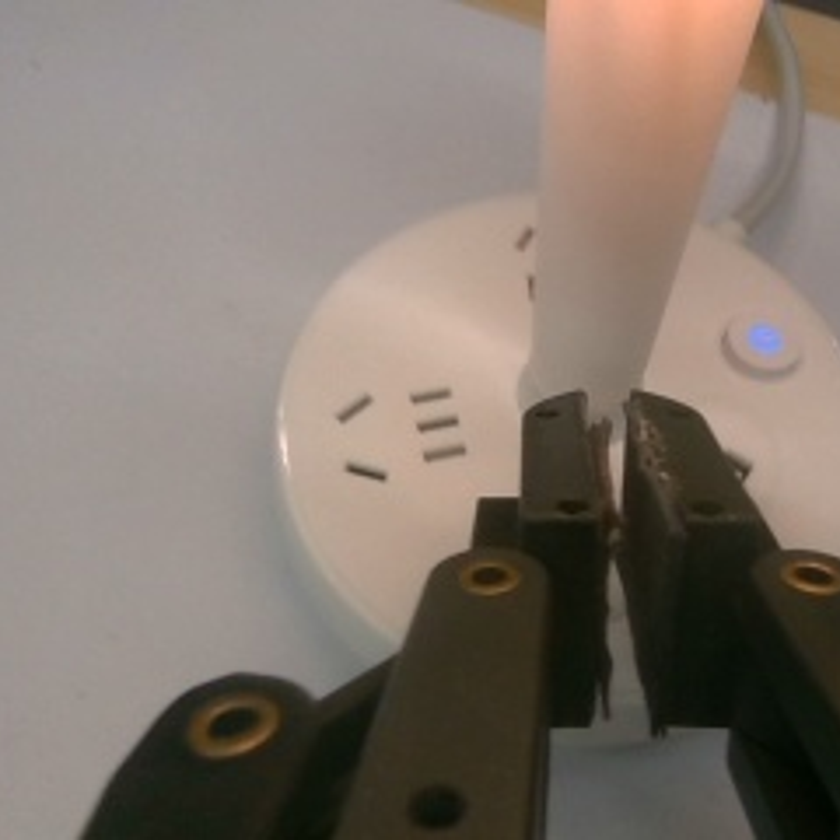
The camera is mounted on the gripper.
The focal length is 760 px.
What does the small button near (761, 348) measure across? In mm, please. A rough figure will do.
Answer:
16 mm
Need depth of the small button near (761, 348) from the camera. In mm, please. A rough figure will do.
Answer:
155 mm
